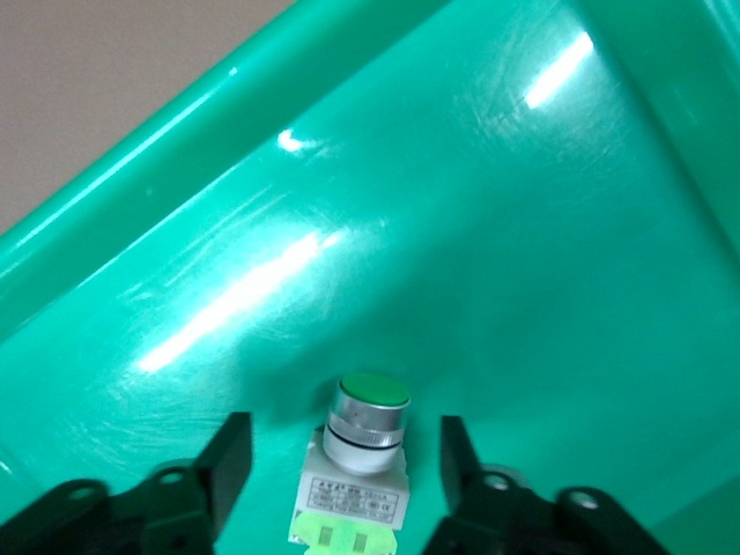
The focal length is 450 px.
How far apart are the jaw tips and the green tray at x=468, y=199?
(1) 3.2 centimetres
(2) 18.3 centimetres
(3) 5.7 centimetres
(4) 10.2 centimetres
(4) 10.2 centimetres
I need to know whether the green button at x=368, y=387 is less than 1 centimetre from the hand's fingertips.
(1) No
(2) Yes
(1) No
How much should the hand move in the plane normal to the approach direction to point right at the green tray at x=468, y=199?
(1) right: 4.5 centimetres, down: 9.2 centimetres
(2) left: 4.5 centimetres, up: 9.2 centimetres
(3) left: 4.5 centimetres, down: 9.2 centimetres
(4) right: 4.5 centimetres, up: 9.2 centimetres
(4) right: 4.5 centimetres, up: 9.2 centimetres
